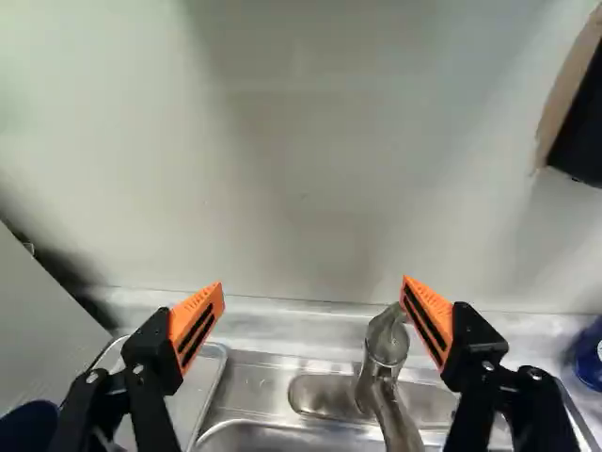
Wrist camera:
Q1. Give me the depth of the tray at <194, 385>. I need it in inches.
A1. 14.8 inches

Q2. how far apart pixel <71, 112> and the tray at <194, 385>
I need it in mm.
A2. 421 millimetres

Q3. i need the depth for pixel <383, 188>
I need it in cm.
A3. 25.9 centimetres

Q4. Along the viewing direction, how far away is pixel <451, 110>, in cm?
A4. 20.7 centimetres

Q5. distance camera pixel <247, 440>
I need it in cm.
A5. 33.6 centimetres

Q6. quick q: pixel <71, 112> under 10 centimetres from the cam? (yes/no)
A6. no

